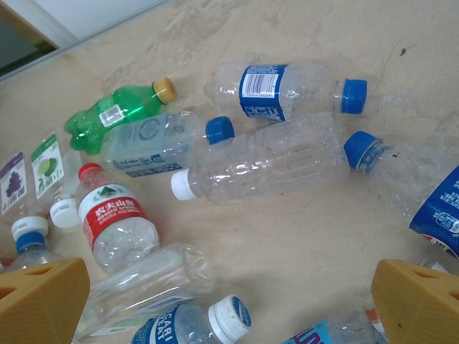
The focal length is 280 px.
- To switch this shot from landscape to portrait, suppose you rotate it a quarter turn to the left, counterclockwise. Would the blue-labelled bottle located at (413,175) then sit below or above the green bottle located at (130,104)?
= above
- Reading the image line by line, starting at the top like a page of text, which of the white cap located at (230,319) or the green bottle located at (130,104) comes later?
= the white cap
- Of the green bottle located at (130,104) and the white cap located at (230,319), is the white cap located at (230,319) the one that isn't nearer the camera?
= no
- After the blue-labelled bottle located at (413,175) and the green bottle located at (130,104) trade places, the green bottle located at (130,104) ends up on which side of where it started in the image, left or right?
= right
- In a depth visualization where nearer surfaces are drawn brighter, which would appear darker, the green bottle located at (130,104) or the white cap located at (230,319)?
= the green bottle
